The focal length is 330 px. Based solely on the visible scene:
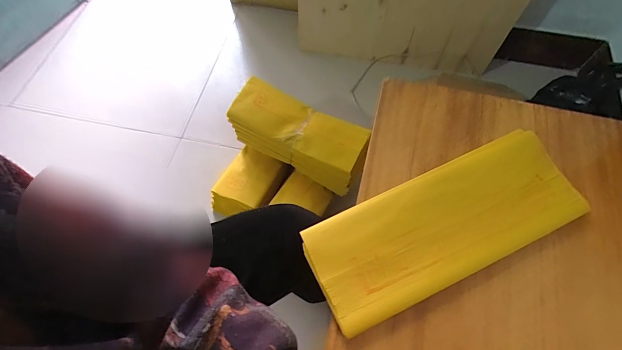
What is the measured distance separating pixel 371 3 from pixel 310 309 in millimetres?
801

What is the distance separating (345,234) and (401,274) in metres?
0.073

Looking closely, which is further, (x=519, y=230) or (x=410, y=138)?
(x=410, y=138)

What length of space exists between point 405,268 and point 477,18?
902mm

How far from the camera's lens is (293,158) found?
74.8 centimetres

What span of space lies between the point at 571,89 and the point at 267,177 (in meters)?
0.860

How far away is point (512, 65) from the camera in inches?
41.16

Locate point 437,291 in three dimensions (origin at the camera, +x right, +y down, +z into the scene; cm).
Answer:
(13.5, 12.5, 34.9)

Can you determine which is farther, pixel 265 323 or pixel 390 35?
pixel 390 35

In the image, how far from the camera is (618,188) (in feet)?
1.346

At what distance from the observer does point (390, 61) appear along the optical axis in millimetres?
1049

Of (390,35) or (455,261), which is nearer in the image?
(455,261)

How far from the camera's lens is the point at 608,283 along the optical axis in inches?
14.17

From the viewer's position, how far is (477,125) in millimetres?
446

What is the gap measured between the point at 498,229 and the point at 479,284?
6.7cm

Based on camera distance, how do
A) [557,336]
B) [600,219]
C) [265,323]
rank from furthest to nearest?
[600,219], [557,336], [265,323]

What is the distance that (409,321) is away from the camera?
0.346 metres

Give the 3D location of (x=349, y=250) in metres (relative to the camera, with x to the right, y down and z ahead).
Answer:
(0.042, 0.083, 0.358)

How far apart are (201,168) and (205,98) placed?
27.8 cm

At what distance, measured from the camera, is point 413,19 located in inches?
39.47

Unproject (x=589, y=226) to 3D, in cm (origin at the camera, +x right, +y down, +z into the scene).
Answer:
(33.0, 6.1, 38.5)

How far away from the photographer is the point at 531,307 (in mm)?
351

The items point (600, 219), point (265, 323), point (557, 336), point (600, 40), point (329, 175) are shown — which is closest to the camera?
point (265, 323)
